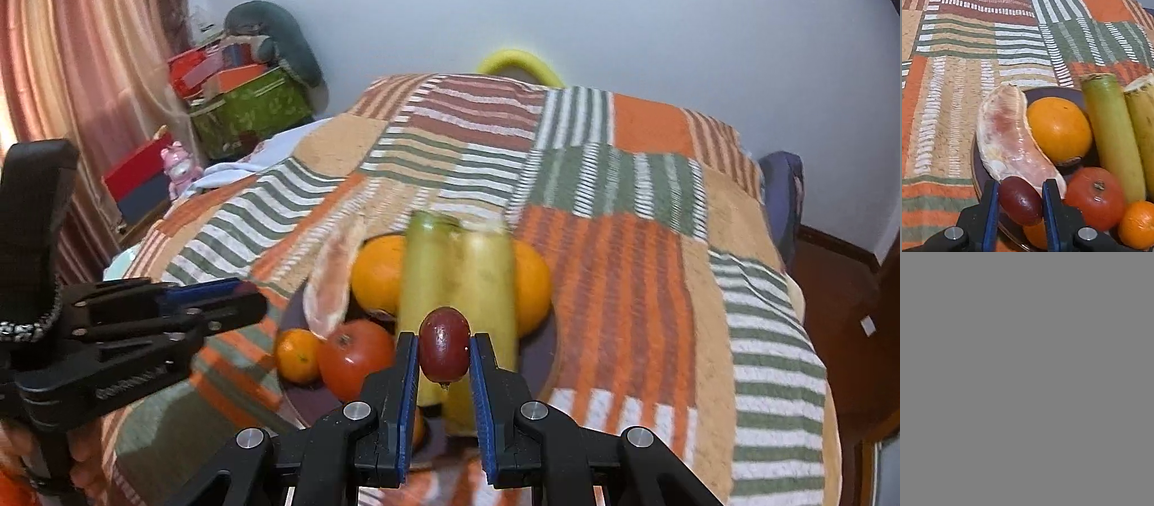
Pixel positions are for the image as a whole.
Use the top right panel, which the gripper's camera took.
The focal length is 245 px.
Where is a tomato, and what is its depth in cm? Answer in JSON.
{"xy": [1095, 198], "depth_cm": 15.3}
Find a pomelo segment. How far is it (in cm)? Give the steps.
Pixel: (1012, 141)
Opposite edges: (982, 163), (1034, 140)
Size in the image = sqrt((1034 - 982)^2 + (163 - 140)^2) = 57 px
Physical size ≈ 4.3 cm
Distance = focal length * physical size / size in the image = 245 * 4.3 / 57 = 18.5 cm
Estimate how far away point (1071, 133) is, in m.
0.188
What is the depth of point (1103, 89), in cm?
18.1
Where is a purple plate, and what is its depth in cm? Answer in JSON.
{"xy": [1008, 230], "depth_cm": 15.3}
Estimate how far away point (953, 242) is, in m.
0.073
